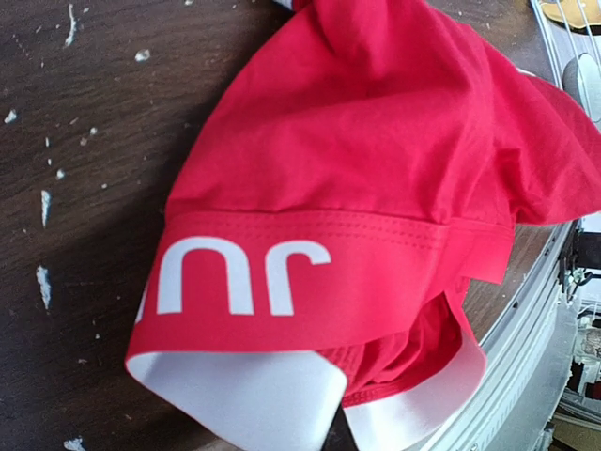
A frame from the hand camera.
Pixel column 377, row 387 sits 12.9 cm from the camera.
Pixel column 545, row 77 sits 33.4 cm from the camera.
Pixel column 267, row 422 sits 6.2 cm from the camera.
